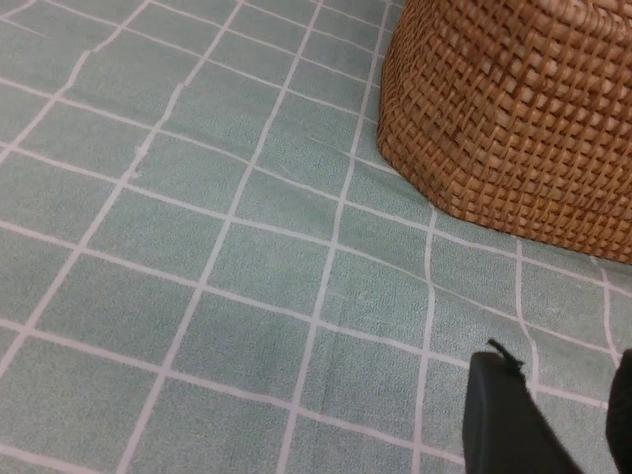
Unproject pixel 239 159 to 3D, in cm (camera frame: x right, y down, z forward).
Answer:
(-3.7, -3.8, 29.0)

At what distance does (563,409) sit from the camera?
0.242 metres

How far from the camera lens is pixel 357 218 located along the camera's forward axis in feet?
0.941

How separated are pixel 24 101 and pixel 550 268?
0.872 feet

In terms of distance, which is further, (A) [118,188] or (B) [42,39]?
(B) [42,39]

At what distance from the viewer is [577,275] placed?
30.8 cm

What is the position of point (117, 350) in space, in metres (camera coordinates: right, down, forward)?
(-0.068, 0.039, 0.205)

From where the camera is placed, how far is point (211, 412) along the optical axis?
19.9 centimetres

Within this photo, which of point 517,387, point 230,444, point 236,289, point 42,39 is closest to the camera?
point 517,387

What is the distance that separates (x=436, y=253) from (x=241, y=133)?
0.377ft

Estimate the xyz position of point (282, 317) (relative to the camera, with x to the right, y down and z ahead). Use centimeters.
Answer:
(-1.3, 3.2, 23.3)

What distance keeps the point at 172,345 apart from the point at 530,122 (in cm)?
17.8

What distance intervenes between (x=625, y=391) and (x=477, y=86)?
184mm

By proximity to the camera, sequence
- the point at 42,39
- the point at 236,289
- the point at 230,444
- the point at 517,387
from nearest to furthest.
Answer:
1. the point at 517,387
2. the point at 230,444
3. the point at 236,289
4. the point at 42,39

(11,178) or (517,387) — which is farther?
(11,178)

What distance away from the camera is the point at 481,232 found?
309mm

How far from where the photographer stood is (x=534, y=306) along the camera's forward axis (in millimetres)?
283

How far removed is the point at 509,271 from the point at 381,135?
10.0 cm

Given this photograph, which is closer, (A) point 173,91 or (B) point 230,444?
(B) point 230,444

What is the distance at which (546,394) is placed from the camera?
9.68 inches

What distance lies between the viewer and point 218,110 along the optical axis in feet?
1.022

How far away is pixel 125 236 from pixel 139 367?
0.194ft

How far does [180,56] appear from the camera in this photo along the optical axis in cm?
33.5
